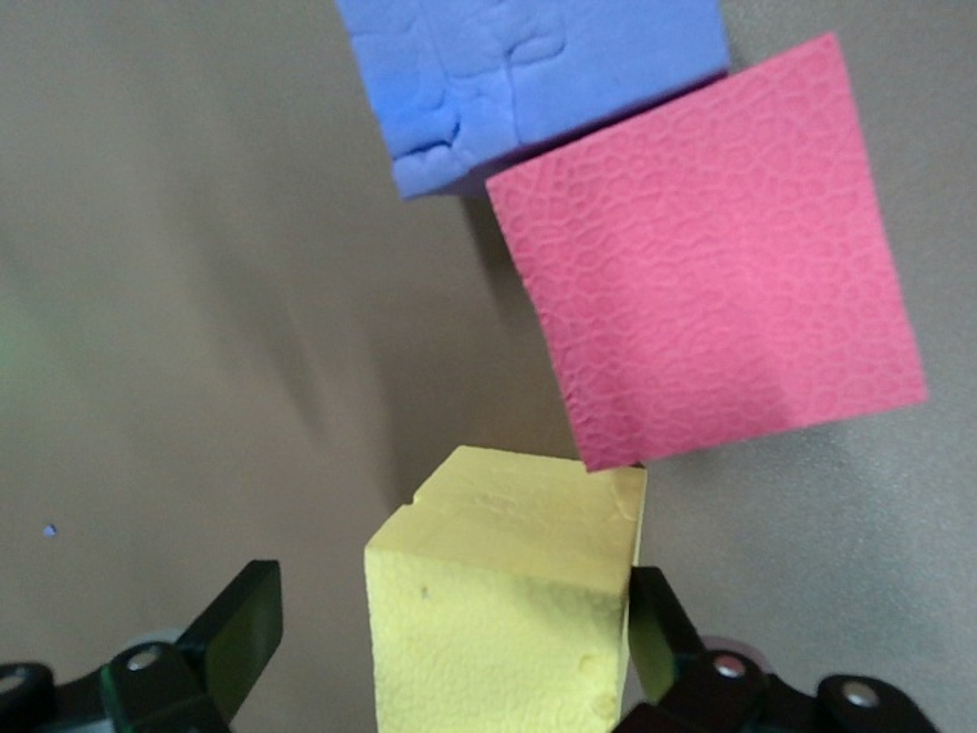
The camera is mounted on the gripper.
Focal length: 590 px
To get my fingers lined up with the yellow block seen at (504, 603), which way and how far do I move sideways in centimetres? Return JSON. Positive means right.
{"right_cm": 1.3}
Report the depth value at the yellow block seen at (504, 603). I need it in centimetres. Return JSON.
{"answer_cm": 12.8}
